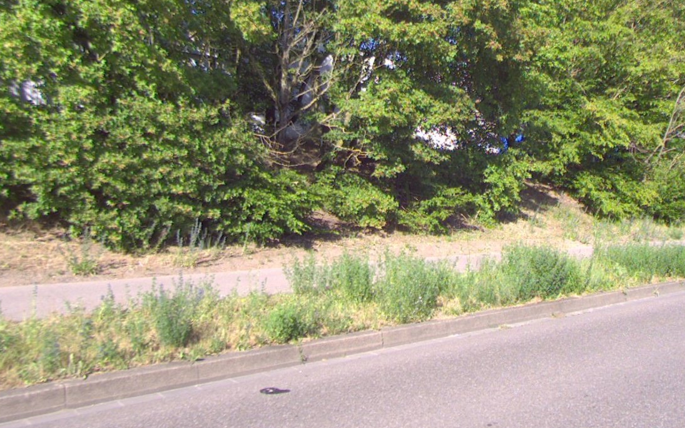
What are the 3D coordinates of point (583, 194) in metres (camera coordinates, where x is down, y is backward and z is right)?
(-0.63, -20.48, 8.10)

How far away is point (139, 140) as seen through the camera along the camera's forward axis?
930 centimetres

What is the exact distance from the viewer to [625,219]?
63.0ft

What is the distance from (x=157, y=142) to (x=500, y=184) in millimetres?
9053

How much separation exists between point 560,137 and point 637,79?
15.4 feet

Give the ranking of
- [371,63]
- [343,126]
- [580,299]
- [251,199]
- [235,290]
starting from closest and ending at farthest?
[235,290] < [580,299] < [251,199] < [343,126] < [371,63]

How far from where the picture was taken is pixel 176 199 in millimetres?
10005

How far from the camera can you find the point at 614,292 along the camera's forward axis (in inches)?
364

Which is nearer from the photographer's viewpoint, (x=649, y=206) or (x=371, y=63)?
(x=371, y=63)

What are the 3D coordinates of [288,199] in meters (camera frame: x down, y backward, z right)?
(-0.24, -11.03, -0.94)

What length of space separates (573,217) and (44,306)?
1562 centimetres

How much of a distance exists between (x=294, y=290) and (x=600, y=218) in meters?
14.5

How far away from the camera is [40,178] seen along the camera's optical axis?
878cm

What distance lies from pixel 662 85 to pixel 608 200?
766 cm

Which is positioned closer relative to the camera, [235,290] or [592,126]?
[235,290]

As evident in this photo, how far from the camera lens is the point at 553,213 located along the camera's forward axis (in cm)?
1861

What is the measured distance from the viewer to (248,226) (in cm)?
1054

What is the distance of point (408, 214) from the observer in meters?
14.0

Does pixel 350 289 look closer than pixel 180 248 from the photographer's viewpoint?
Yes

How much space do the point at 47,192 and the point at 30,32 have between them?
212cm

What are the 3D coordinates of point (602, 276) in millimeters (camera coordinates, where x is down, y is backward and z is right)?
(938, -9508, 4045)

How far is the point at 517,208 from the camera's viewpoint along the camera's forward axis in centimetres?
1650

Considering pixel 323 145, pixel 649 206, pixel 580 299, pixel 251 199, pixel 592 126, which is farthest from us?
pixel 649 206
